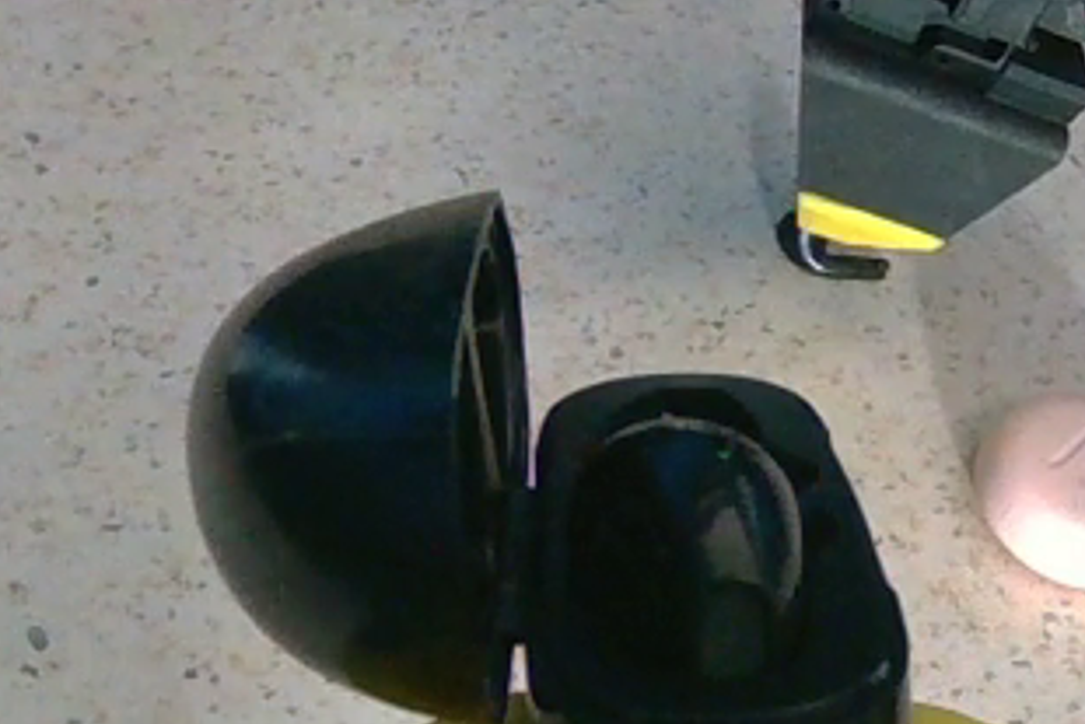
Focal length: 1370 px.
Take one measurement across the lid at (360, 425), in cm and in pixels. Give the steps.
Real size: about 2.5 cm
Edges: (360, 232), (360, 687)
Size in pixels = 687 - 232 = 455 px
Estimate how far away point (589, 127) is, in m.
0.390
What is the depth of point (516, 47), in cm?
40.8
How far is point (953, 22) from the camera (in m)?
0.269
